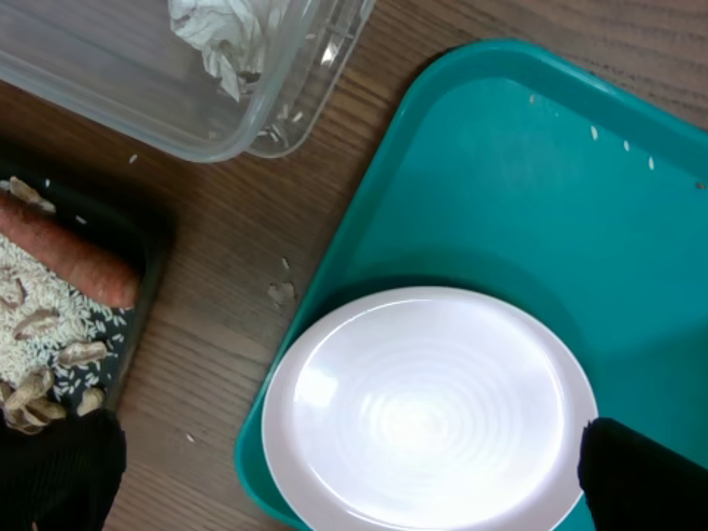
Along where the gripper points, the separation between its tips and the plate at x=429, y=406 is 15.0 centimetres.
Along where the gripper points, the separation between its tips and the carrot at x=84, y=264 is 15.5 centimetres.
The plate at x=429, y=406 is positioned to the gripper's right.
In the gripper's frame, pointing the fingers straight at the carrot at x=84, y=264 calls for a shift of 14.2 centimetres left and 3.7 centimetres down.
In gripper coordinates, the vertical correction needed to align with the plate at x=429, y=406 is 12.8 centimetres down.
